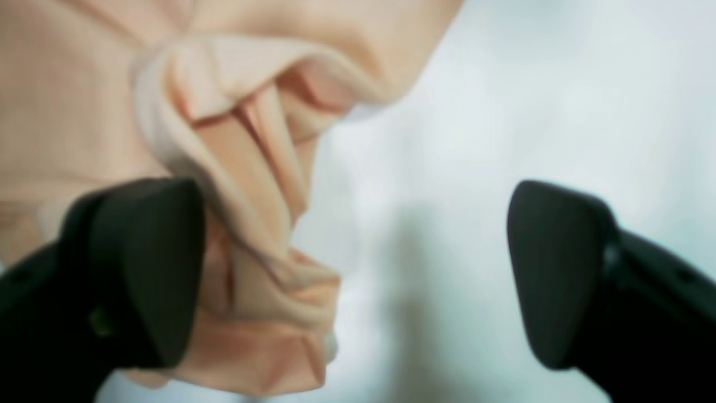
Seen from the camera, the spot at pixel [530, 126] lies at a depth of 0.178 m.
Seen from the camera, the spot at pixel [425, 289] lies at a depth of 0.181 m.
Seen from the camera, the spot at pixel [52, 97] lies at a depth of 0.192 m.
Seen from the camera, the spot at pixel [416, 79] lies at a depth of 0.182 m.
Seen from the camera, the spot at pixel [491, 139] lies at a depth of 0.179 m.
Seen from the camera, the spot at pixel [468, 69] lies at a depth of 0.180 m.
The camera is separated from the spot at pixel [595, 289] by 0.068 m.
